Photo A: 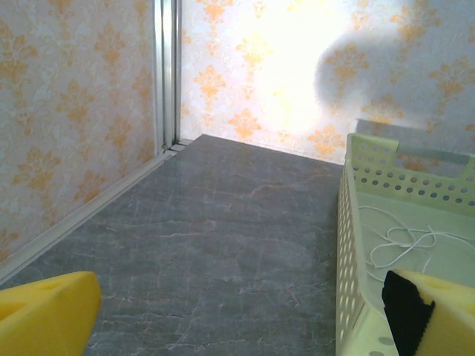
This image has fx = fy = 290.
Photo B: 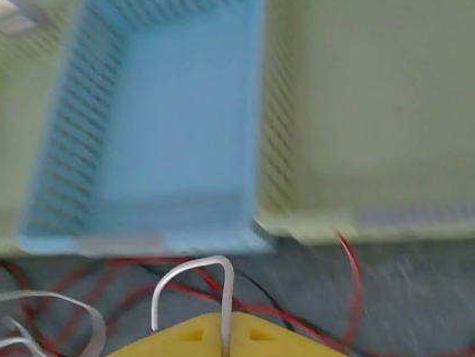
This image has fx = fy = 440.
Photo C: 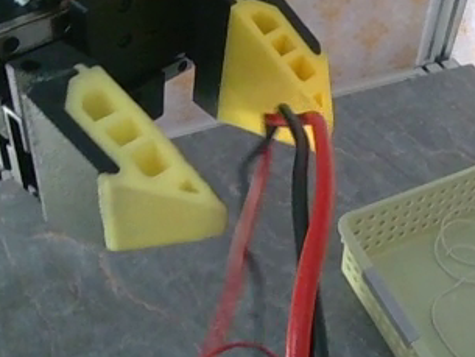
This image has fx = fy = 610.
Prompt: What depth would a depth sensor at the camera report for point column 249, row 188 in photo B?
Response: 11.4 inches

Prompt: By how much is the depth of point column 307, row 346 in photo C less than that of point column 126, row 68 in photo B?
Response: 16.5 inches

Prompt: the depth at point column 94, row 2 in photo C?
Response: 8.6 inches

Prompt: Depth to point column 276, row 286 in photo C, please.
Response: 24.7 inches

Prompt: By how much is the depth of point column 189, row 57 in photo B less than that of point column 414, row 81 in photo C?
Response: 14.9 inches

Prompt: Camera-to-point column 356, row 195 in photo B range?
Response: 13.7 inches

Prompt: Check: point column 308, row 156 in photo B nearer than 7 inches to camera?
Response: No

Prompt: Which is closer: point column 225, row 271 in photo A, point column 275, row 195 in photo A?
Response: Point column 225, row 271 in photo A

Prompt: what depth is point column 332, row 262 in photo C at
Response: 25.3 inches

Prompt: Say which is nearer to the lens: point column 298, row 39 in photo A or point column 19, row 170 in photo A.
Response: Point column 19, row 170 in photo A

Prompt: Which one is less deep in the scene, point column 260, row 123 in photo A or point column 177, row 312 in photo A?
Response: Point column 177, row 312 in photo A

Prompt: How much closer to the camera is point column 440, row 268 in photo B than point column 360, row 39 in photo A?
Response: 4.1 inches

